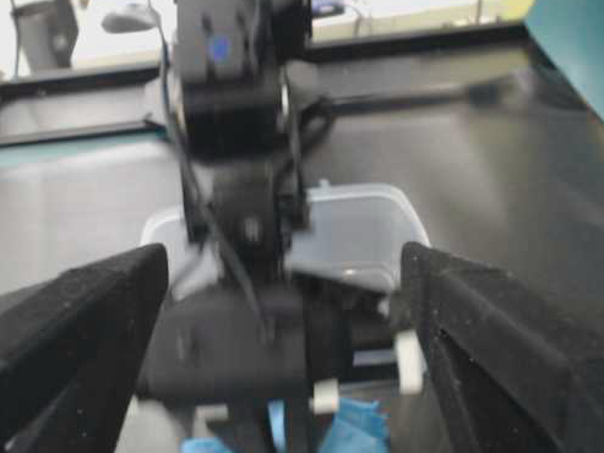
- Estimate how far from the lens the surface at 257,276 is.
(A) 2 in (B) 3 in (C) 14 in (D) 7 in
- (C)
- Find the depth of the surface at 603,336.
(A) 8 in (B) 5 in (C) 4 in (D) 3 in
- (C)
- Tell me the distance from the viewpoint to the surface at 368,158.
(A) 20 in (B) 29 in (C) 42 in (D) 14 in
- (B)
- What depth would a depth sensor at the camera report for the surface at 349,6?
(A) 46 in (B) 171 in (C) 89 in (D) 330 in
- (A)
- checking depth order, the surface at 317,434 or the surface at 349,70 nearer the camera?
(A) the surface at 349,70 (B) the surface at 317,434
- (B)
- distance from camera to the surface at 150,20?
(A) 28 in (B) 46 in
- (B)
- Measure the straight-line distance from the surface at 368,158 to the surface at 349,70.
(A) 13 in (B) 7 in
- (B)
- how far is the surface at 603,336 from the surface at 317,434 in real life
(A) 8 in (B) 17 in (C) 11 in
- (C)
